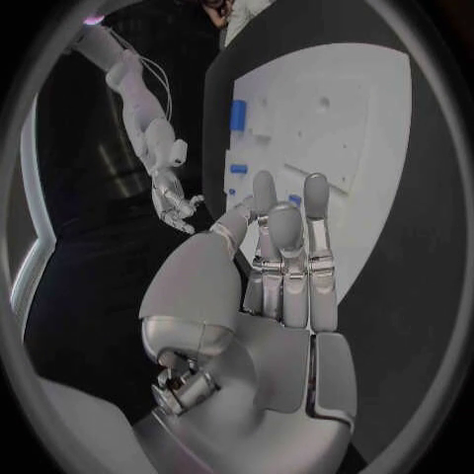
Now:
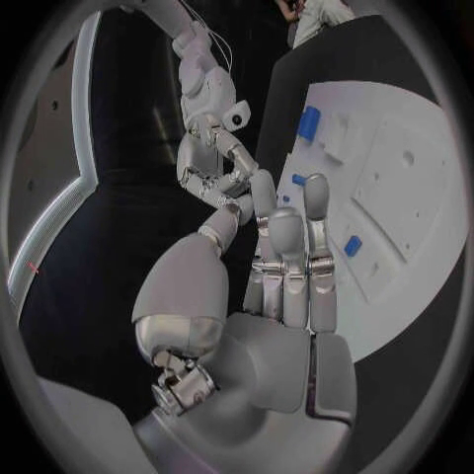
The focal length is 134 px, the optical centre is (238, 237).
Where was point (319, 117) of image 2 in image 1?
[245, 106]
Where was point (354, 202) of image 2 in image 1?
[286, 166]
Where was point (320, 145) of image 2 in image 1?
[249, 131]
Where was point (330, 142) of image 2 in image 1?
[256, 124]
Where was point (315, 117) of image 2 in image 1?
[242, 108]
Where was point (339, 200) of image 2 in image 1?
[274, 171]
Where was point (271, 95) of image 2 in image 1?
[206, 103]
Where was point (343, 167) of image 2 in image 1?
[271, 141]
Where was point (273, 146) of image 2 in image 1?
[214, 150]
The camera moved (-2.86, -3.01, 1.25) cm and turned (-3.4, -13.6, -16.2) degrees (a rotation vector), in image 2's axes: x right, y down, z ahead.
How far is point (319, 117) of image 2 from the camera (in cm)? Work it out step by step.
In image 1: (245, 106)
Lens distortion: too large to triangulate
Depth by eye ≈ 21.2 cm
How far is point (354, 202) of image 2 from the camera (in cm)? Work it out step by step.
In image 1: (286, 166)
Lens distortion: too large to triangulate
Depth by eye ≈ 15.8 cm
